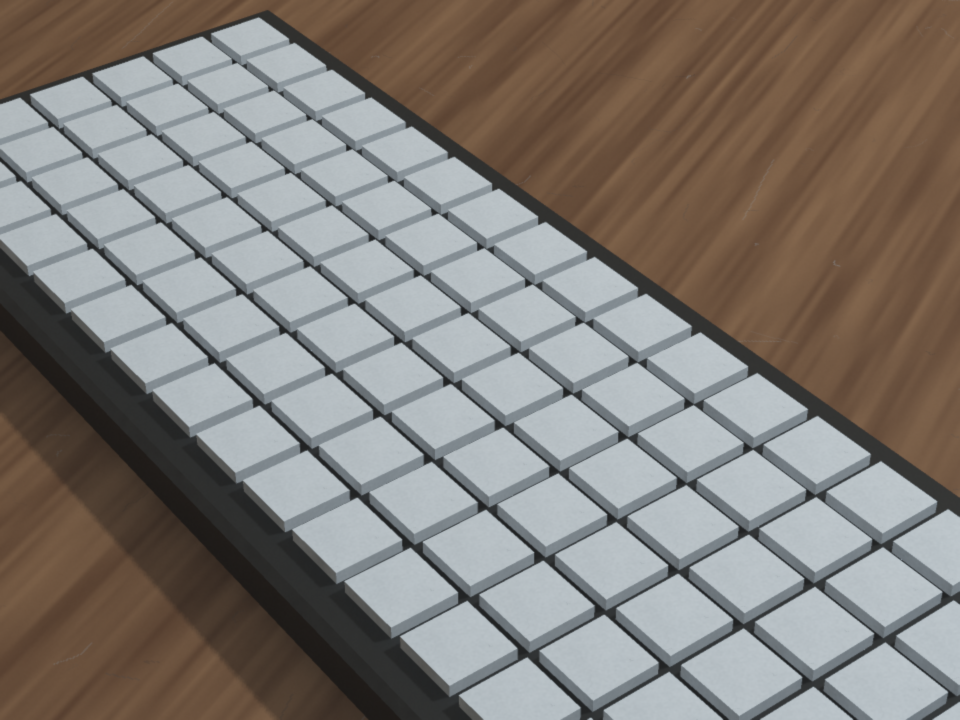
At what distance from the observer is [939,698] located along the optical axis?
0.376m

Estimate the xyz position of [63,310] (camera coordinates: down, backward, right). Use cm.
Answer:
(-1.2, -47.7, -9.8)

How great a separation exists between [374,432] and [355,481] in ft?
0.051

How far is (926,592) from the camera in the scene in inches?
15.67

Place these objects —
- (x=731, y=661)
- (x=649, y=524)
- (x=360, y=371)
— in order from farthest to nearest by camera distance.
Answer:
(x=360, y=371) → (x=649, y=524) → (x=731, y=661)

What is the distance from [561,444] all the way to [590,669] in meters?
0.066

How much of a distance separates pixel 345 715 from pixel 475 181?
16.9 cm

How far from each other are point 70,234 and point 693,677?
0.204m

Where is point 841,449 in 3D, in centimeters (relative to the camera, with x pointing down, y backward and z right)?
(1.9, -43.3, 7.7)

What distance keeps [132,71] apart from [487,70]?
0.342 feet

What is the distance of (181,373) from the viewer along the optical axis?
45.6cm

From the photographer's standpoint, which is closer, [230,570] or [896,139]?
[230,570]

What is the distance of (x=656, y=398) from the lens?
446 millimetres

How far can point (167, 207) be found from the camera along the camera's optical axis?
0.507 meters

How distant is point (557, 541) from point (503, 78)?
0.217 meters

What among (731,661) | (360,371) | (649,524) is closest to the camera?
(731,661)

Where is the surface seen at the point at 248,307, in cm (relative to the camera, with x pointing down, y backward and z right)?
(-1.2, -47.3, -5.4)

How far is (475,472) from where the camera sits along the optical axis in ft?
1.399

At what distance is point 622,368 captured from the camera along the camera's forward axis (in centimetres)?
45.9

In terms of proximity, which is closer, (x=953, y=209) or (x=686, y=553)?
(x=686, y=553)

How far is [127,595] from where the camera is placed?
0.422 meters

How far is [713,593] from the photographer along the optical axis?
15.75 inches
